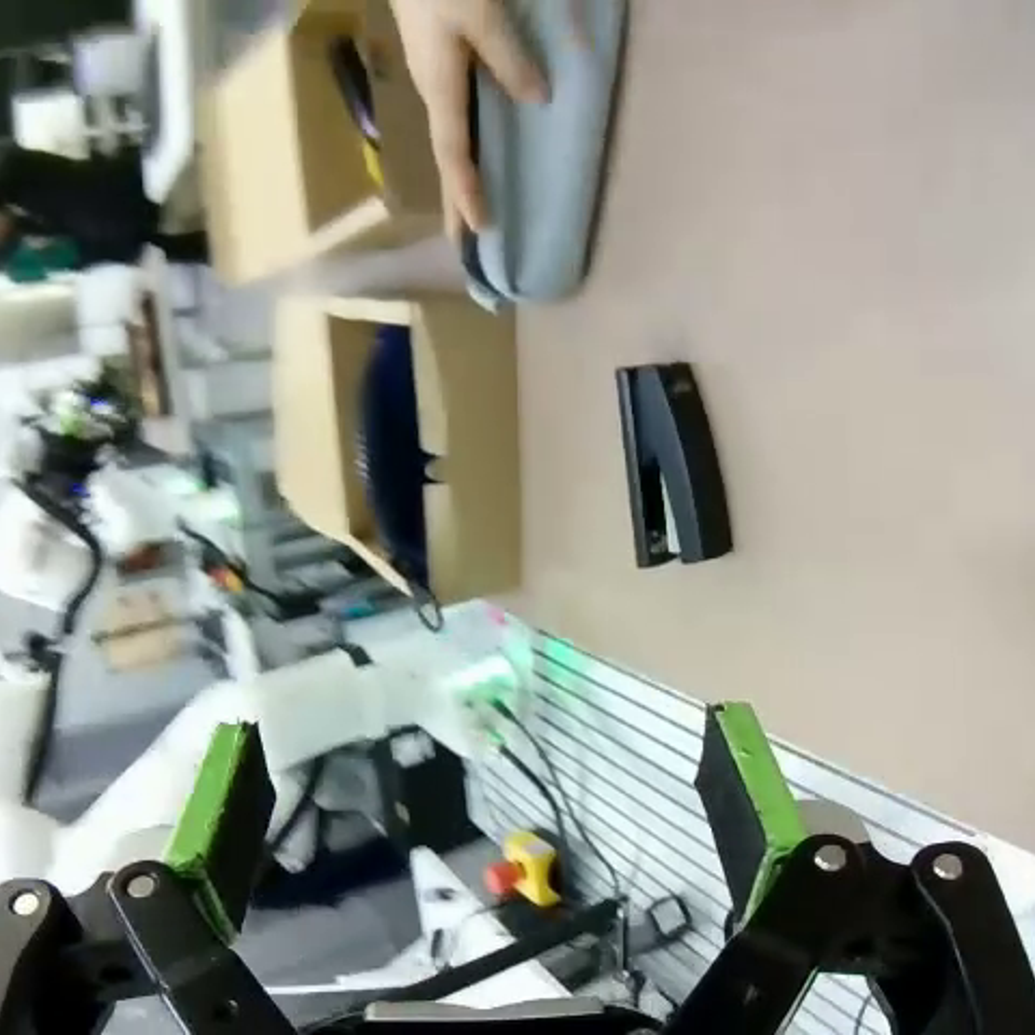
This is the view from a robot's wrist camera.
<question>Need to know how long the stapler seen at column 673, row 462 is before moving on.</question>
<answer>About 11.4cm.</answer>
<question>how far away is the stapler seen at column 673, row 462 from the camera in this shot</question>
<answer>Its depth is about 42.1cm.</answer>
